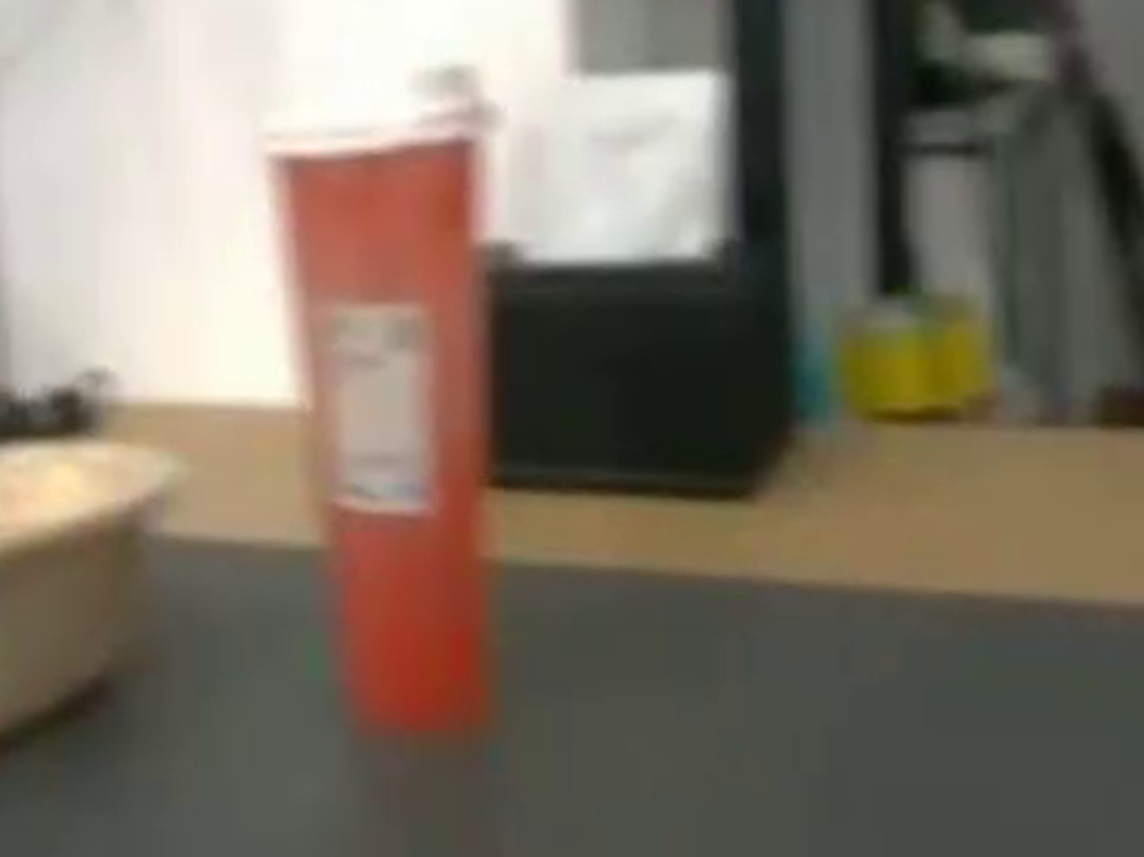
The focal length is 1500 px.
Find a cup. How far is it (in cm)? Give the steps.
Location: (378, 190)
Edges: (310, 402), (486, 400)
Apparent size = sqrt((486 - 310)^2 + (402 - 400)^2) = 176 px
True size: about 6.6 cm
Distance = focal length * true size / apparent size = 1500 * 6.6 / 176 = 56.2 cm
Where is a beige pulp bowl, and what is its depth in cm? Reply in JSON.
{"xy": [17, 592], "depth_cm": 57.4}
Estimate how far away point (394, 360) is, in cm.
55.2
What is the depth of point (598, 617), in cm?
66.7
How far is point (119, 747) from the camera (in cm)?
59.3
